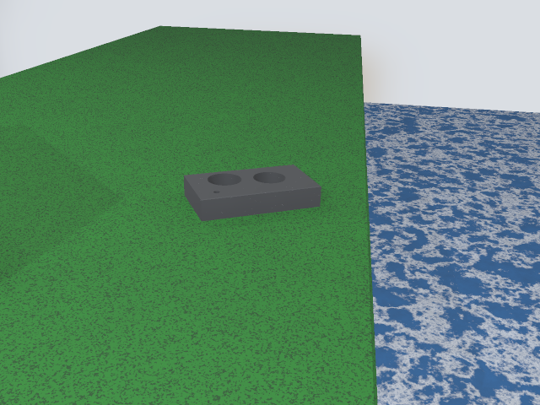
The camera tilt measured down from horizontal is 23°.
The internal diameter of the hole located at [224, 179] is 3 cm.
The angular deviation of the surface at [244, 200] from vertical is 0°.
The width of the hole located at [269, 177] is 3 cm.
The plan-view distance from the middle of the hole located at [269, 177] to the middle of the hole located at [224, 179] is 4 cm.
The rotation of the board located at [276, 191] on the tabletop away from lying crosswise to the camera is 21°.
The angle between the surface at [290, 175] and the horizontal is 0°.
